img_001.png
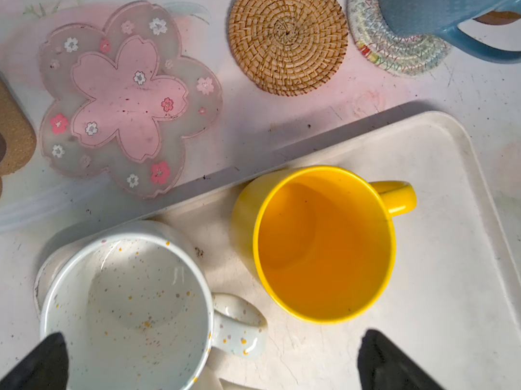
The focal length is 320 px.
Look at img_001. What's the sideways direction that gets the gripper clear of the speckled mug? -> right
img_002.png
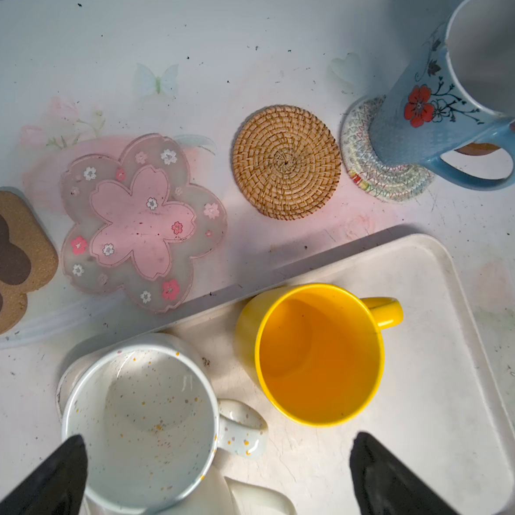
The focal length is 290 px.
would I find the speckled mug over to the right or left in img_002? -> left
